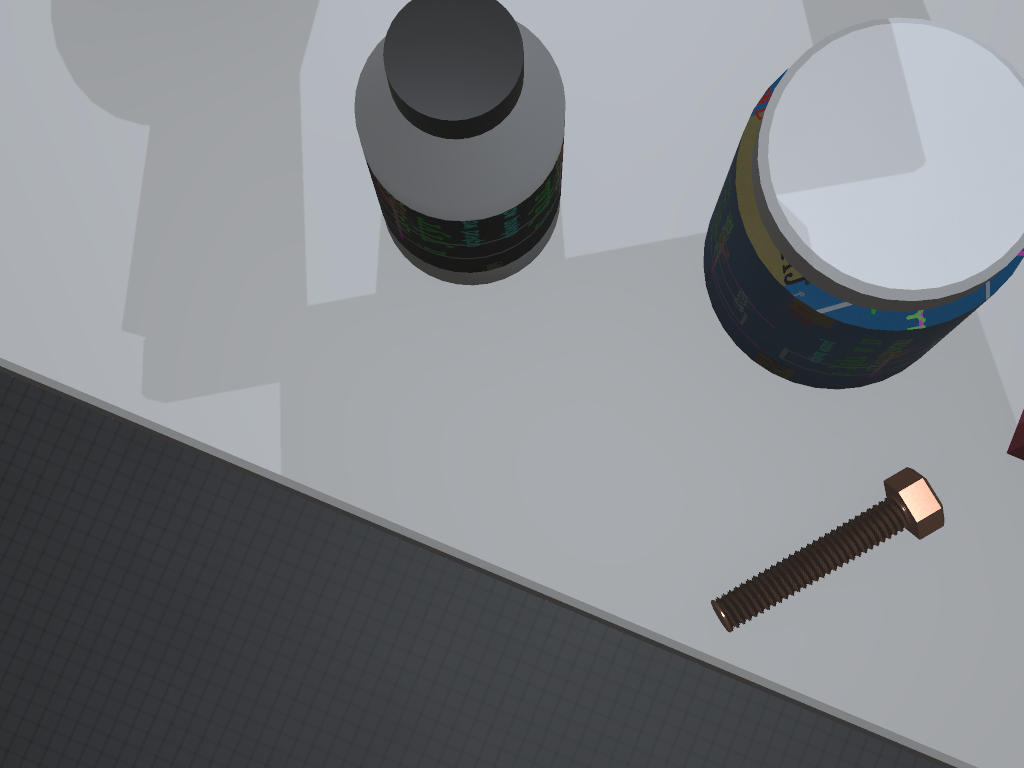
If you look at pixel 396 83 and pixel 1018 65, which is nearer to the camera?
pixel 396 83

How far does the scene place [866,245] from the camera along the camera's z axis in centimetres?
38.2

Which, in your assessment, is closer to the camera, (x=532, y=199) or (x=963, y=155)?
(x=963, y=155)

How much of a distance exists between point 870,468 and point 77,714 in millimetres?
802

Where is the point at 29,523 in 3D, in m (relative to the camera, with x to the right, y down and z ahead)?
(-0.319, 0.092, 1.180)

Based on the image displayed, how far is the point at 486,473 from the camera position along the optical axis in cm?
47.9

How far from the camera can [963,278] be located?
381 mm

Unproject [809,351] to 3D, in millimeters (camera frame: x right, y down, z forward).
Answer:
(73, -8, 437)

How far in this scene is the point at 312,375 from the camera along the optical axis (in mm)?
484

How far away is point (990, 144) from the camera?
386 mm

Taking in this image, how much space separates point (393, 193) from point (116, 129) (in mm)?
116

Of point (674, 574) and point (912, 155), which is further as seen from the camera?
point (674, 574)

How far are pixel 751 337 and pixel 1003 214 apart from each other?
9.1 centimetres

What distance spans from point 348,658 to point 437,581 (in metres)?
0.076

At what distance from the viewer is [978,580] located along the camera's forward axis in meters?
0.473

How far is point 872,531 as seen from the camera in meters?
0.463

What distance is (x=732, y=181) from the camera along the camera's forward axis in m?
0.413
